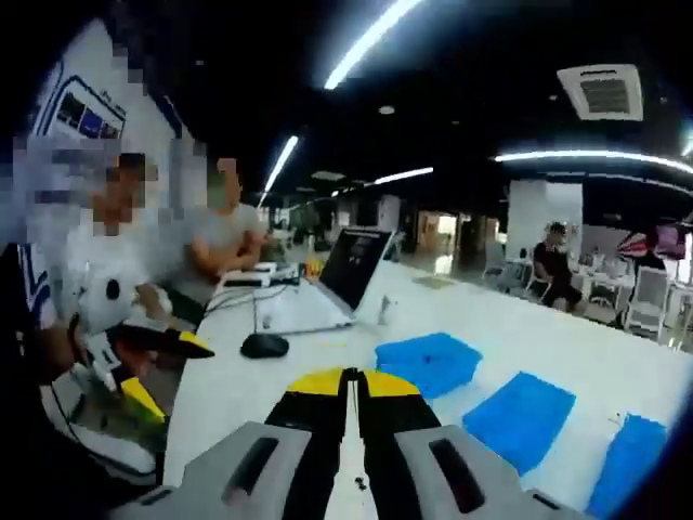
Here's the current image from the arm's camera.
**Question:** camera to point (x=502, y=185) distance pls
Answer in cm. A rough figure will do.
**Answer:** Roughly 403 centimetres from the viewpoint.

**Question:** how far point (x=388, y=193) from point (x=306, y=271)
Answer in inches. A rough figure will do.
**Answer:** About 160 inches, straight-line.

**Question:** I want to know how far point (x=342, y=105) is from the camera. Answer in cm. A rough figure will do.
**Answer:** It's roughly 258 centimetres from the lens.

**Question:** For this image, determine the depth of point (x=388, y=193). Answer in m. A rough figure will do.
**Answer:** 4.74 metres from the camera.

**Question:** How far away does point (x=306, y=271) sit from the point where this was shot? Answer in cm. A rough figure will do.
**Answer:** It's 111 centimetres away.

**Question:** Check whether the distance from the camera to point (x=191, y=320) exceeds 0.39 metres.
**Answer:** Yes

